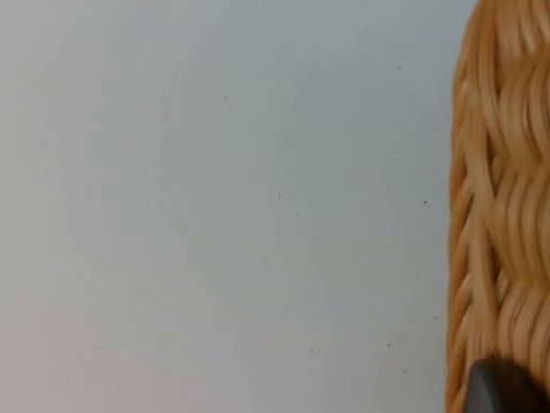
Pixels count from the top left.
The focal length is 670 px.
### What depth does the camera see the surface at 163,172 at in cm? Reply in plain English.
In camera coordinates, the surface at 163,172 has a depth of 26.5 cm.

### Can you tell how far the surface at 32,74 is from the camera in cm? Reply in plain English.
The camera sees the surface at 32,74 at a depth of 25.5 cm.

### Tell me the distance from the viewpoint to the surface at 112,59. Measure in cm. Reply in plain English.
The camera sees the surface at 112,59 at a depth of 26.7 cm.

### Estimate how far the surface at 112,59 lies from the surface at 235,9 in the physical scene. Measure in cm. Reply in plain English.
Measured in 3D, the distance from the surface at 235,9 to the surface at 112,59 is 5.9 cm.

